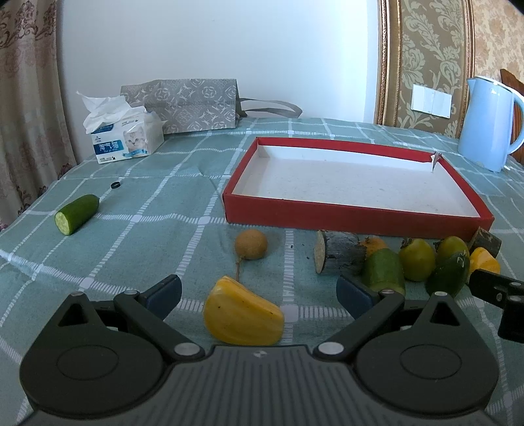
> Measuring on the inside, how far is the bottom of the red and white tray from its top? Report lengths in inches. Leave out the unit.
1.2
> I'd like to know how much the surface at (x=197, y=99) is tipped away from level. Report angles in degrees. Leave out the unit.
89
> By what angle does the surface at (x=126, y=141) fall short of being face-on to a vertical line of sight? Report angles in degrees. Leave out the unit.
87
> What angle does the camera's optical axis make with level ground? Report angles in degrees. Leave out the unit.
35
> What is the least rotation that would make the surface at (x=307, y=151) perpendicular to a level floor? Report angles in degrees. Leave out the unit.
27
